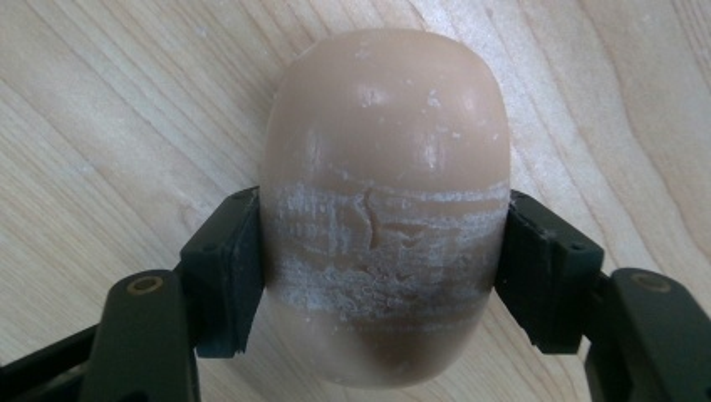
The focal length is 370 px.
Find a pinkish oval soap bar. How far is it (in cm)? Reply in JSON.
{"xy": [383, 196], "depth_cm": 6.2}
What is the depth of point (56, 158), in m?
0.099
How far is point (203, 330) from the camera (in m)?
0.065
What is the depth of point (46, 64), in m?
0.092
